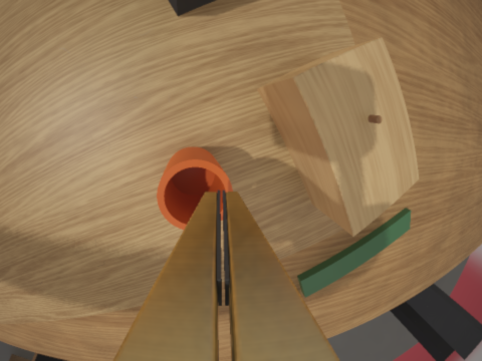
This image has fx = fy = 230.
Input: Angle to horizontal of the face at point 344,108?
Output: about 0°
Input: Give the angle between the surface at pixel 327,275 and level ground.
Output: about 0°
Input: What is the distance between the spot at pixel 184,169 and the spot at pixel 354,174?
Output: about 10 cm
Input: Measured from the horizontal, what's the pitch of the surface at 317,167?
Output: about 90°
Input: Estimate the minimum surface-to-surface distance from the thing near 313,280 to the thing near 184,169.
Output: about 11 cm
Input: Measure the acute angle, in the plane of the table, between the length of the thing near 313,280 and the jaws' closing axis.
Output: about 21°
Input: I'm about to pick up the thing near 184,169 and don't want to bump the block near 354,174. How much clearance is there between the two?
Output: about 4 cm
